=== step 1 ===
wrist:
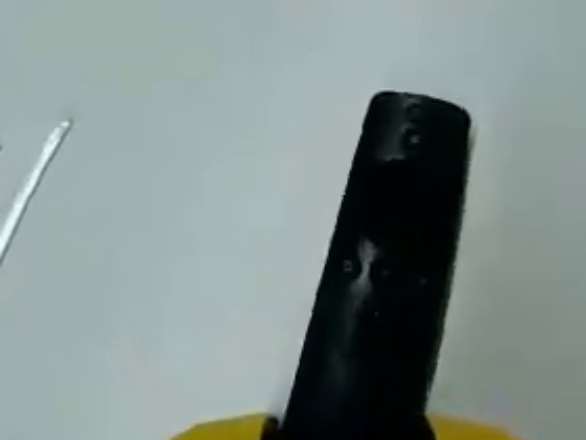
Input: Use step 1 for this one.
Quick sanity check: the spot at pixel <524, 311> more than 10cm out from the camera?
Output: Yes
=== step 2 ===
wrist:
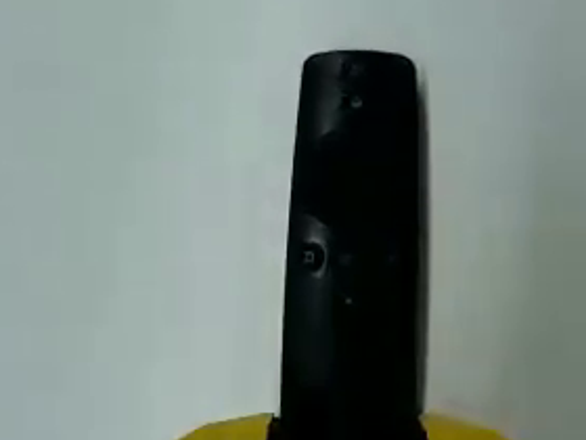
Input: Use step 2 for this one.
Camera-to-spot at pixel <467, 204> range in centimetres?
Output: 13.4cm
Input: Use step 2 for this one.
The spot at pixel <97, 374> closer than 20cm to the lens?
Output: Yes
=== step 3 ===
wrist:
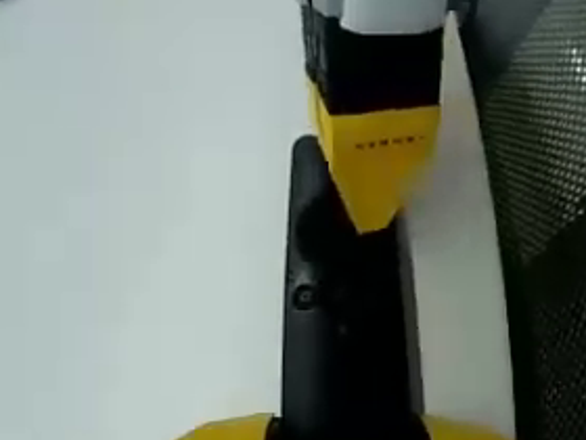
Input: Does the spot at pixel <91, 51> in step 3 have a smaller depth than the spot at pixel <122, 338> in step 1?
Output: No
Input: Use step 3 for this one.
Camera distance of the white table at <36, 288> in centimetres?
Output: 18.2cm
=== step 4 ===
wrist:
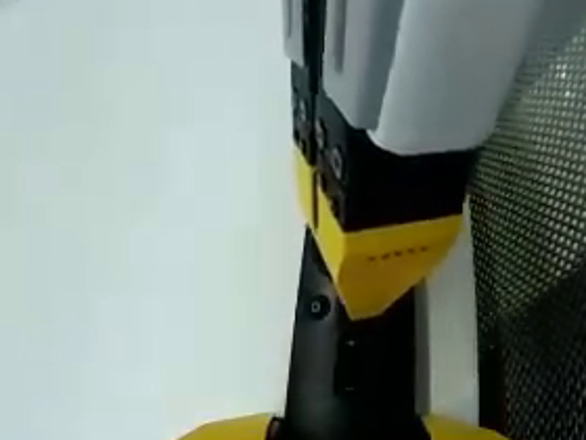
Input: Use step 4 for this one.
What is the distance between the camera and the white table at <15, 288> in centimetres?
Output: 16.9cm
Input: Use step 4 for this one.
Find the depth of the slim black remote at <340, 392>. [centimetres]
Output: 11.1cm
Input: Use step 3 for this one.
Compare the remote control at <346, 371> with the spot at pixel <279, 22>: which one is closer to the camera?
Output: The remote control at <346, 371>
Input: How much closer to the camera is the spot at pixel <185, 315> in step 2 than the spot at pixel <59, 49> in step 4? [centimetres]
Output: 12.4cm
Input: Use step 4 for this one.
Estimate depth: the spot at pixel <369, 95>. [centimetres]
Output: 6.0cm
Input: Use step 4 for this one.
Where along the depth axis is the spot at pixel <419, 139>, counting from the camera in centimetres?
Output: 6.3cm
